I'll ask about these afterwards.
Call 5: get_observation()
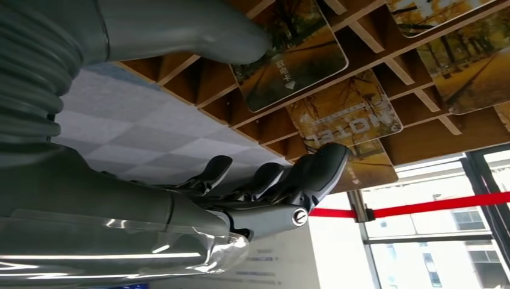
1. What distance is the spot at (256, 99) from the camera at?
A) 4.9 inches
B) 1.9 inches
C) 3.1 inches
A
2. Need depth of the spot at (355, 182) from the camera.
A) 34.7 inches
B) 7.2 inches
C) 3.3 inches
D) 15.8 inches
B
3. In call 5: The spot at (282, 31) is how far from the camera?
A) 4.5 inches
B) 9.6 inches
A
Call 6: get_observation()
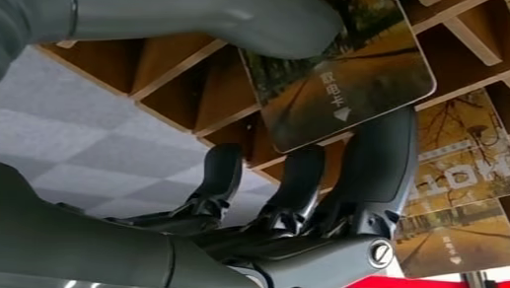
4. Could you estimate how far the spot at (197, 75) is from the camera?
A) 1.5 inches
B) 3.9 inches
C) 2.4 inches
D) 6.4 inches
D
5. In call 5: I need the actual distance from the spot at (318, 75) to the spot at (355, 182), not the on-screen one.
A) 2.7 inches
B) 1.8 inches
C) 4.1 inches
C
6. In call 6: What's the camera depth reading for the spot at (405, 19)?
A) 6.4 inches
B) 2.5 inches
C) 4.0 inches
C
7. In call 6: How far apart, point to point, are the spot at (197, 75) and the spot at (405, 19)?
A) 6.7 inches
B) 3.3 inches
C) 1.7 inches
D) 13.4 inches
B
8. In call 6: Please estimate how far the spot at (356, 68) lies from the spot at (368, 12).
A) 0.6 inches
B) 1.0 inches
A
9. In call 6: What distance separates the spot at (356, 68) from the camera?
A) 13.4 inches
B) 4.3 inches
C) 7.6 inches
B
